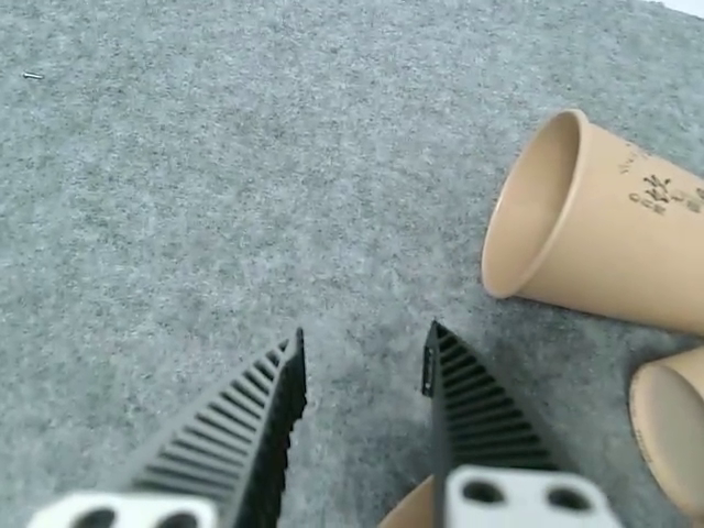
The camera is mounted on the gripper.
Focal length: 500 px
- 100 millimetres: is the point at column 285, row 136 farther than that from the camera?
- yes
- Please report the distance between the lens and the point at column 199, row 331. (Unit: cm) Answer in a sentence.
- The point at column 199, row 331 sits 17.9 centimetres from the camera.
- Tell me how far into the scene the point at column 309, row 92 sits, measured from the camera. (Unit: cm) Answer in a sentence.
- The distance between the lens and the point at column 309, row 92 is 23.2 centimetres.
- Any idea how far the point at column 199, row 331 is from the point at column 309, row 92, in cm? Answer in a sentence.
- Taking depth into account, the point at column 199, row 331 and the point at column 309, row 92 are 12.1 centimetres apart.
